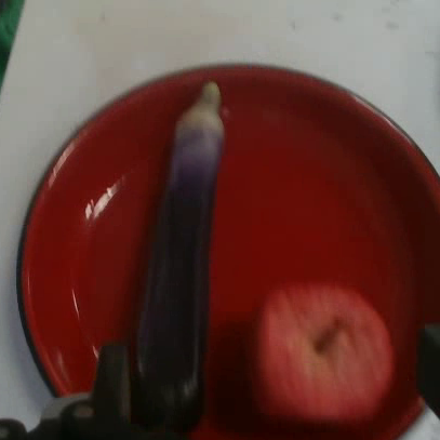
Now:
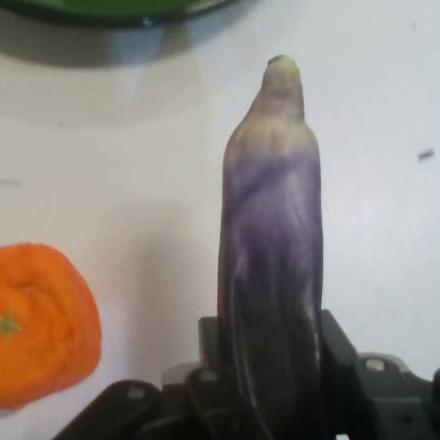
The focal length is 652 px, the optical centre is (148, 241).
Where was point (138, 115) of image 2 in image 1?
out of view
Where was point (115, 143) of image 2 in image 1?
out of view
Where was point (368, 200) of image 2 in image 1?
out of view
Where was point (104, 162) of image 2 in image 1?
out of view
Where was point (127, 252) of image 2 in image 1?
out of view
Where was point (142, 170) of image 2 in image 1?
out of view
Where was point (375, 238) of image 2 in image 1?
out of view
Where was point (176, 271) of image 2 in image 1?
out of view
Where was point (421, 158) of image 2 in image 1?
out of view
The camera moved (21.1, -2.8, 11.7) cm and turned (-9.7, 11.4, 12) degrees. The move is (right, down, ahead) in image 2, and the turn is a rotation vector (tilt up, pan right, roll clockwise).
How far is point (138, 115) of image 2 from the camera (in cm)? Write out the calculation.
Match in image 1: out of view, so can't triangulate
Estimated depth ≈ 30.7 cm
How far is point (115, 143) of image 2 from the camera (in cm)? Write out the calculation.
Match in image 1: out of view, so can't triangulate
Estimated depth ≈ 30.3 cm
